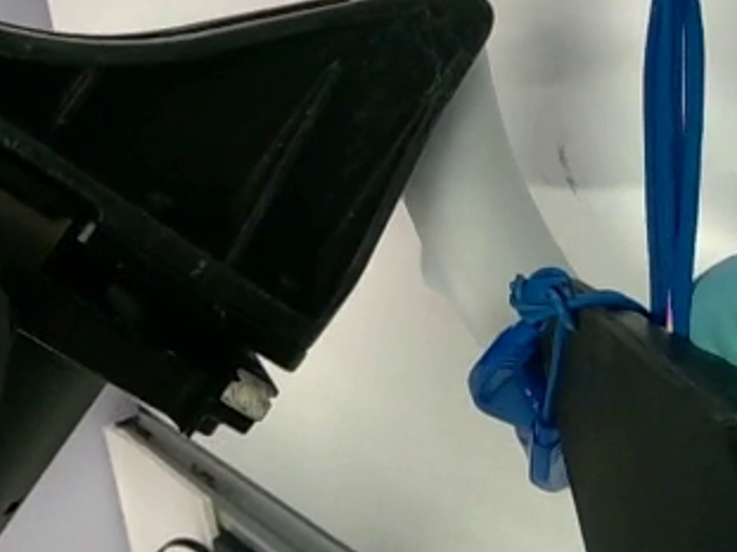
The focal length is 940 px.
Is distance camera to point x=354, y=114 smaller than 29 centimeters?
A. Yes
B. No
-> A
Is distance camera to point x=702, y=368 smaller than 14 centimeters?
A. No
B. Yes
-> B
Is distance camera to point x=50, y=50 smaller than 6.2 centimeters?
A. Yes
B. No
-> B
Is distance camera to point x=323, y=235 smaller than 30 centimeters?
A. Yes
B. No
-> A
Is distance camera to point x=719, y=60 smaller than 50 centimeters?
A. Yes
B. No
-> A
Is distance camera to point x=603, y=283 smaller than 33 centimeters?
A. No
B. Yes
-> B
